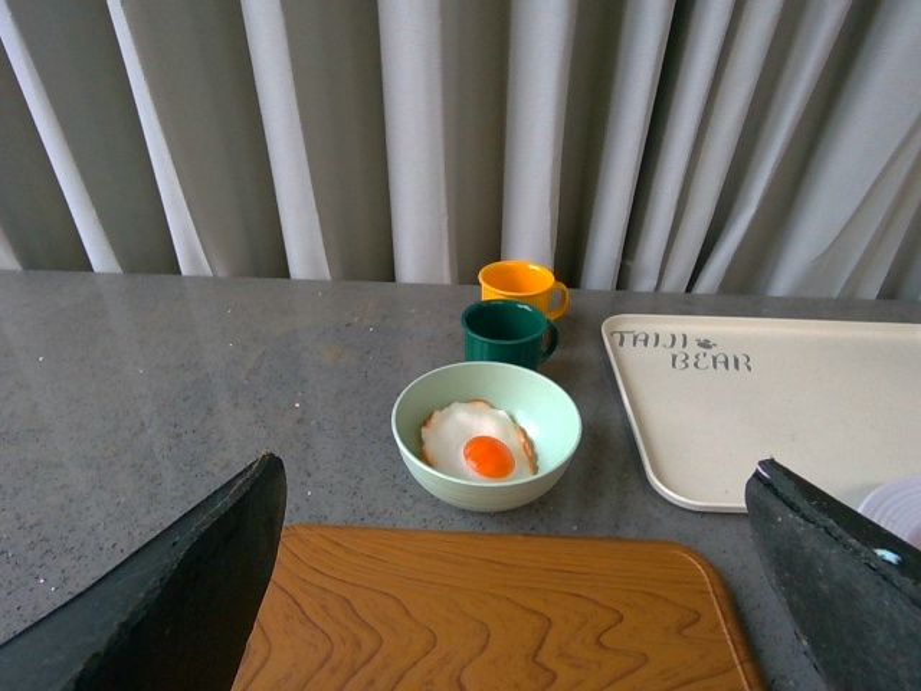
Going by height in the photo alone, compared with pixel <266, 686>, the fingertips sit higher.
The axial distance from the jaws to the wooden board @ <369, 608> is 13 cm.
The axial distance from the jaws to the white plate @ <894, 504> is 19 cm.
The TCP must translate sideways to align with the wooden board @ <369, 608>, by 6 cm left.
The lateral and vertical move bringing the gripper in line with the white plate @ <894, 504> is 27 cm right and 19 cm down.
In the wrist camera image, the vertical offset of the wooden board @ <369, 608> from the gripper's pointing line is 21 cm down.
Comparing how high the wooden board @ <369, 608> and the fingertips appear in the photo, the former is lower.
